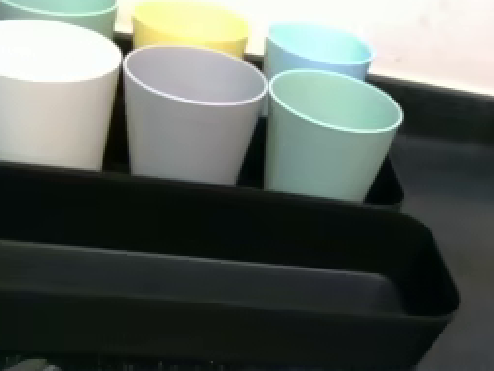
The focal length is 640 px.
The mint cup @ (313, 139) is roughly 6.6 cm across.
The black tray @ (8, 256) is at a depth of 31.5 cm.
